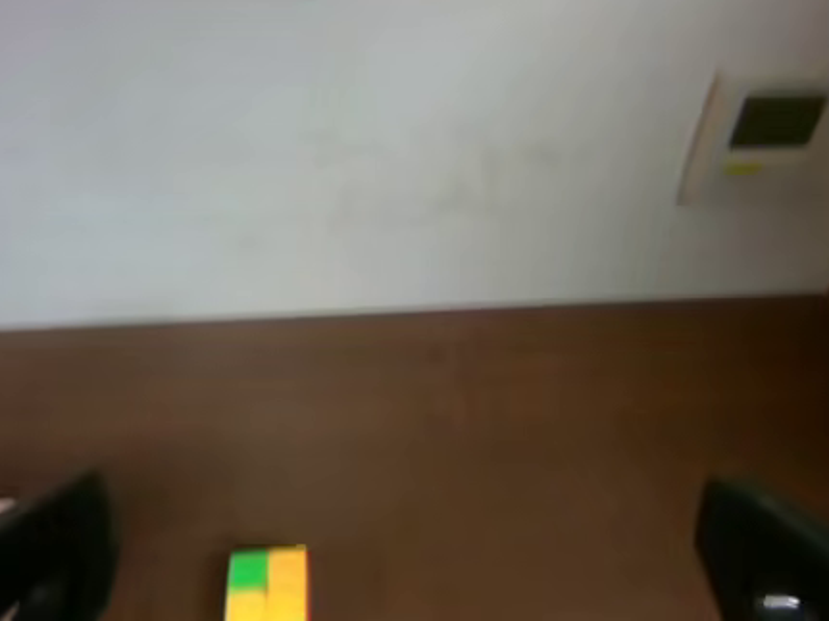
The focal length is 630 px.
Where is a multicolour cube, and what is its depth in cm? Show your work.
Location: (268, 575)
Endpoints: (227, 583), (306, 583)
Span in the image = 306 - 227 = 79 px
Real span ≈ 5.0 cm
Distance = focal length * real span / span in the image = 630 * 5.0 / 79 = 39.9 cm
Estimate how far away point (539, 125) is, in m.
0.54
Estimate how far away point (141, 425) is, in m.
0.55
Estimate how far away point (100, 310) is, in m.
0.64
